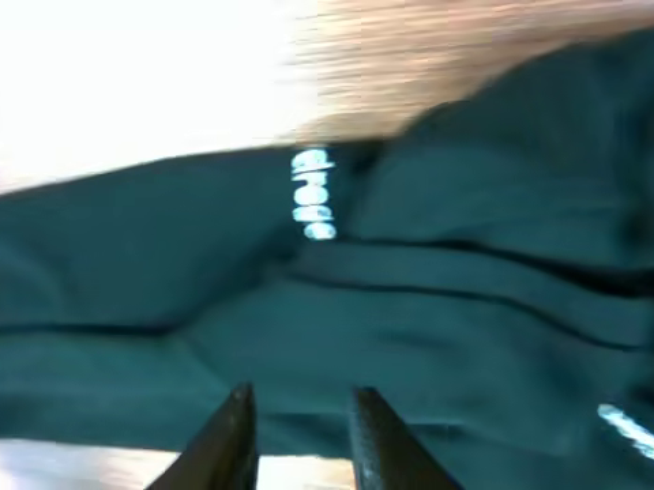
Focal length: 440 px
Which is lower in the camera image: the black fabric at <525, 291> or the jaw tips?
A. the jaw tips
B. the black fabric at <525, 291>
A
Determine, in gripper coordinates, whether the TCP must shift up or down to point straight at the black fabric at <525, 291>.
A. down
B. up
A
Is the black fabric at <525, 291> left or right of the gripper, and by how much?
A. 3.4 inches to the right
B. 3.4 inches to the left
A
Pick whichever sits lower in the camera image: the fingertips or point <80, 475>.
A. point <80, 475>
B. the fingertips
A
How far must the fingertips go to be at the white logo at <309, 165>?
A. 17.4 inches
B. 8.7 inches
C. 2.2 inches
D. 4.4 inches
D
